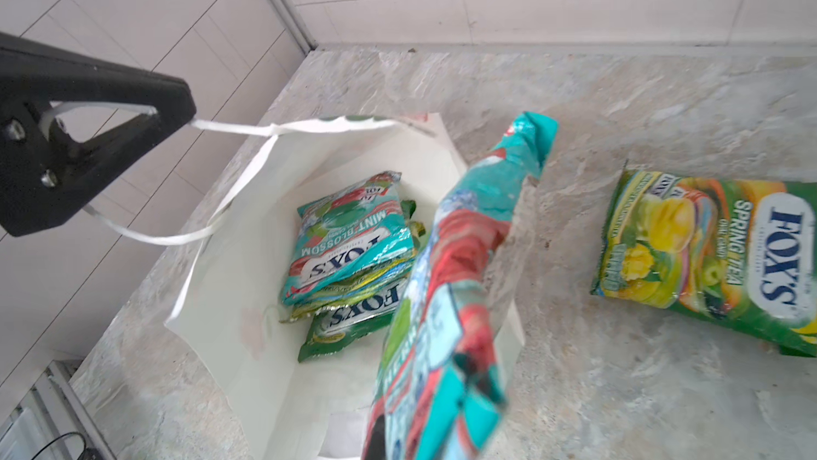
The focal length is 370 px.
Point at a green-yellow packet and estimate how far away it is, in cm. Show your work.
Location: (710, 256)
Edge pixels: (705, 319), (716, 179)
Apparent size = √((716 − 705)² + (319 − 179)²) = 140 px
Real size ≈ 11.6 cm
Distance = focal length × real size ÷ apparent size = 370 × 11.6 ÷ 140 = 30.7 cm
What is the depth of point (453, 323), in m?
0.07
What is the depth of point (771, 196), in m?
0.30
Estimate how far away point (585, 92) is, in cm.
46.1
